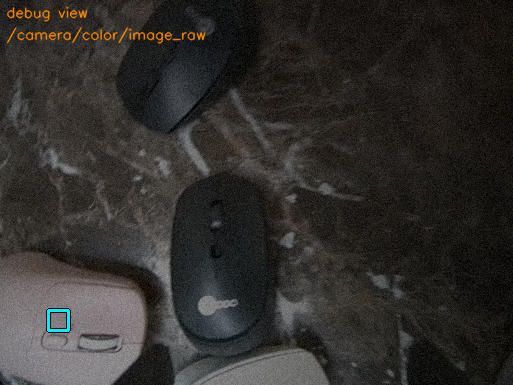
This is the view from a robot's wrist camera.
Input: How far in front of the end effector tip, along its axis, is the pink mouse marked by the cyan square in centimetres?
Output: Around 5.8 cm
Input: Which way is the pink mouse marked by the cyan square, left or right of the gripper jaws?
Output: Left
